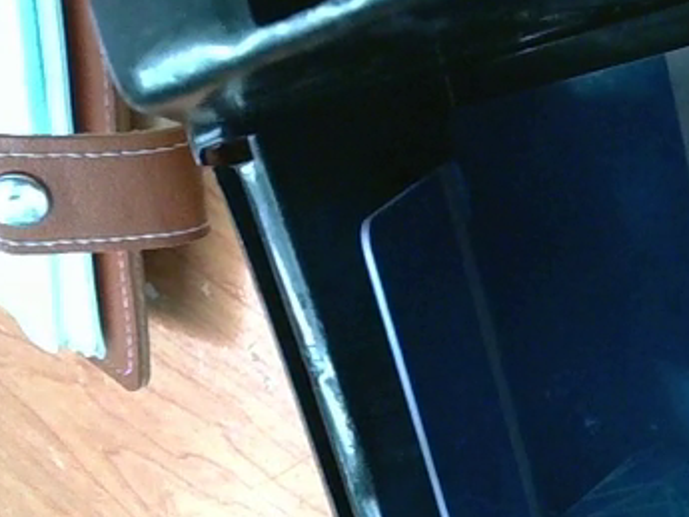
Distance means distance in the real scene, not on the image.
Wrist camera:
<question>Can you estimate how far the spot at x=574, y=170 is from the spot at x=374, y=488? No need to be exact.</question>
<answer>2 in.</answer>
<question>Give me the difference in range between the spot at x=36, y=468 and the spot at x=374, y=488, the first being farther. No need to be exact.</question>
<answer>6 in.</answer>
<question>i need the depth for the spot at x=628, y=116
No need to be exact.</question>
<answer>4 in.</answer>
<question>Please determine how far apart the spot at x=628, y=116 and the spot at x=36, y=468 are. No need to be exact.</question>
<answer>8 in.</answer>
